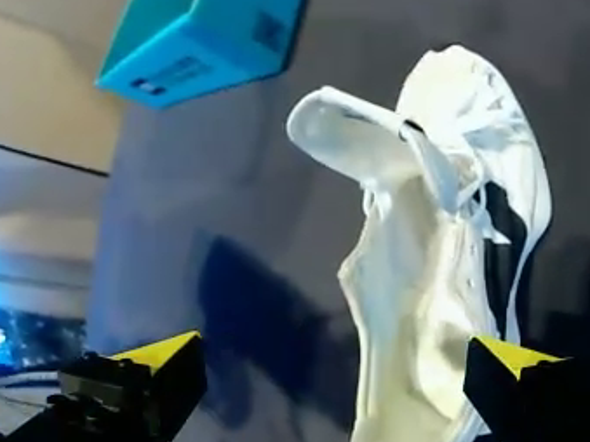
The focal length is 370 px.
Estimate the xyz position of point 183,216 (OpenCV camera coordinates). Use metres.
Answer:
(-0.164, -0.005, 0.523)

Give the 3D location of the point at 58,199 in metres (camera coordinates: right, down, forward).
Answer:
(-1.164, -0.092, 1.522)

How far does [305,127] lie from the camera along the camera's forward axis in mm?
149

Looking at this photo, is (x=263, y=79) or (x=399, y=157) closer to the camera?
(x=399, y=157)

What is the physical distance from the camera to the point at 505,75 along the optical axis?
0.796 feet

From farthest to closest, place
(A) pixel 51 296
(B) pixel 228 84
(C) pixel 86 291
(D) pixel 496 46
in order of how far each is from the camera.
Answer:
(C) pixel 86 291, (A) pixel 51 296, (B) pixel 228 84, (D) pixel 496 46

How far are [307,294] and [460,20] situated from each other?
298 mm

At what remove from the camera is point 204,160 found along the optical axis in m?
0.51

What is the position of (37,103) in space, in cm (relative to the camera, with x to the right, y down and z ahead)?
(-125.0, -53.3, 137.0)

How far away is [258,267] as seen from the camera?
39.7 centimetres

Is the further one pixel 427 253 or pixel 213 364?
pixel 213 364

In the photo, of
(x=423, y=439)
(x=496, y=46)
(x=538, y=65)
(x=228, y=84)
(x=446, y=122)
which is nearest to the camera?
(x=423, y=439)

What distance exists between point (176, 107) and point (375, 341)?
0.56 m

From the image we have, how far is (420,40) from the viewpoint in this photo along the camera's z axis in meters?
0.30

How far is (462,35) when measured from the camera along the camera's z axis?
272 millimetres

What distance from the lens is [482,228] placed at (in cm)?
17.0

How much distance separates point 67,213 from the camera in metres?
1.58

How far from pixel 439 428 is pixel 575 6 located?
336 millimetres

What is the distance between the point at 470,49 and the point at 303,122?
8.56 inches

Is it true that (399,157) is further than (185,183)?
No

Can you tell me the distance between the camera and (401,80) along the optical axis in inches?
12.20

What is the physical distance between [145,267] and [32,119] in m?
1.36
